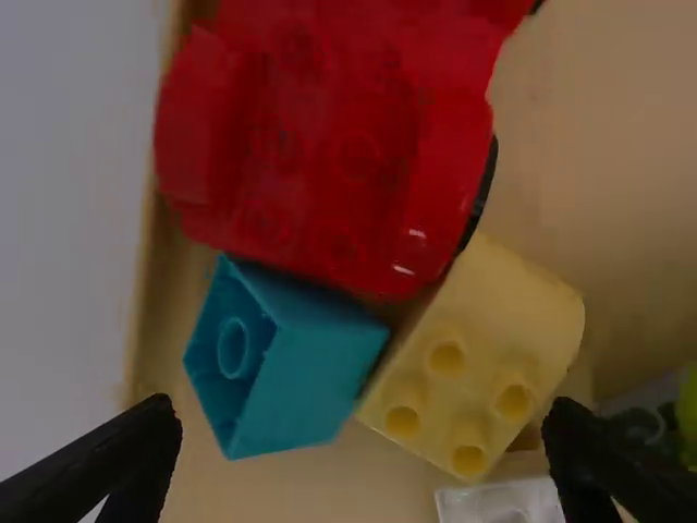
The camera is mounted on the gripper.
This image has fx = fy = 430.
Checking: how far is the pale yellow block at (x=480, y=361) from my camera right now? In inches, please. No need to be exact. 4
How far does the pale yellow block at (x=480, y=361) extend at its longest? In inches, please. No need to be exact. 2
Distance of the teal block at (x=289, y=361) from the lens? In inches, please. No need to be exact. 3
